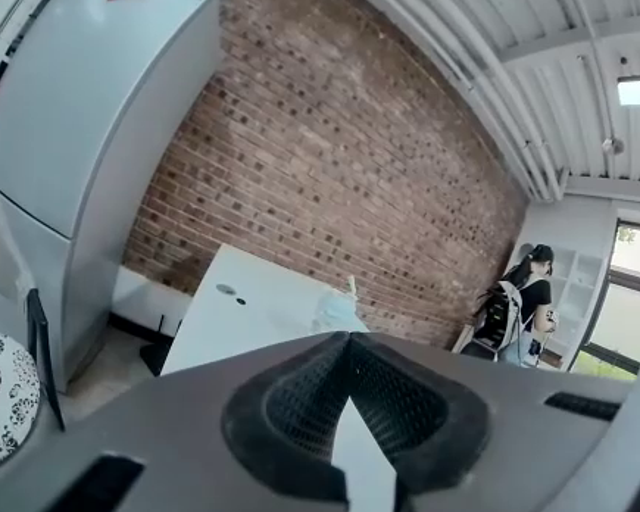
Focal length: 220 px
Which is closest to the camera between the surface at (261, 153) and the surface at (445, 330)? surface at (261, 153)
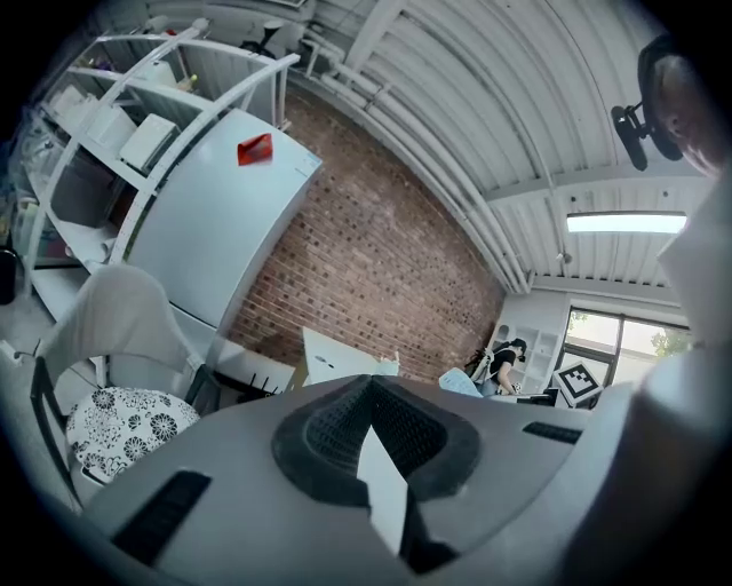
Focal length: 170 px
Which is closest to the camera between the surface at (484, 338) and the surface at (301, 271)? surface at (301, 271)
